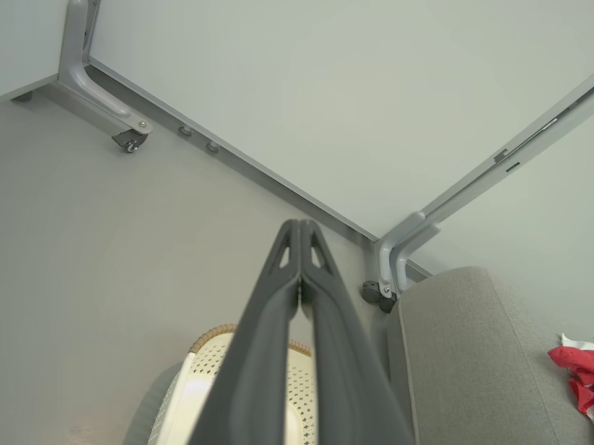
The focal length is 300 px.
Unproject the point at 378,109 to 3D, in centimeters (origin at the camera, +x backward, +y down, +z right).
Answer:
(-70.5, -26.7, 19.3)

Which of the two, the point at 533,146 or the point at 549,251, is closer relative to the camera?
the point at 533,146

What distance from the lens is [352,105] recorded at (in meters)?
0.71

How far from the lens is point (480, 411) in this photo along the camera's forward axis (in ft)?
1.58

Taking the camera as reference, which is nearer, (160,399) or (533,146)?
(160,399)

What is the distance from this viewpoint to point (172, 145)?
2.594 ft

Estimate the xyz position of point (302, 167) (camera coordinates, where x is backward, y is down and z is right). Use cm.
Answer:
(-83.0, -15.1, 1.7)

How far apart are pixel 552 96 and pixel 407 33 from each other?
1.181 feet

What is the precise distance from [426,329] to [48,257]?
723mm

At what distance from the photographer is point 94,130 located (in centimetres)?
67.3

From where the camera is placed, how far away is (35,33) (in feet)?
1.56

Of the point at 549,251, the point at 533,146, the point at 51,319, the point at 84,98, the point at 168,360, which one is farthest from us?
the point at 549,251

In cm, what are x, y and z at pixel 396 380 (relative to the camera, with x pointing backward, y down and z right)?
(-65.1, 33.6, 21.1)

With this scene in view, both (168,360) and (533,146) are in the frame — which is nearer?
(168,360)

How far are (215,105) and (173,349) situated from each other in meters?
0.56

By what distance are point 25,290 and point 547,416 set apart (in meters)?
0.80

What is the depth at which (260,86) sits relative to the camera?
0.70 meters

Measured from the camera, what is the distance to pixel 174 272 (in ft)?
1.95

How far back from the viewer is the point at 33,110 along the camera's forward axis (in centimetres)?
61.1

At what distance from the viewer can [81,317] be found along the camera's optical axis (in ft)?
1.51

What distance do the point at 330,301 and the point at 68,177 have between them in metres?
0.69

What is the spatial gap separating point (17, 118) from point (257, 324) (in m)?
0.80

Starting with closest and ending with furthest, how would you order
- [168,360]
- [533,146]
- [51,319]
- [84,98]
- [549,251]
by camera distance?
[51,319] → [168,360] → [84,98] → [533,146] → [549,251]
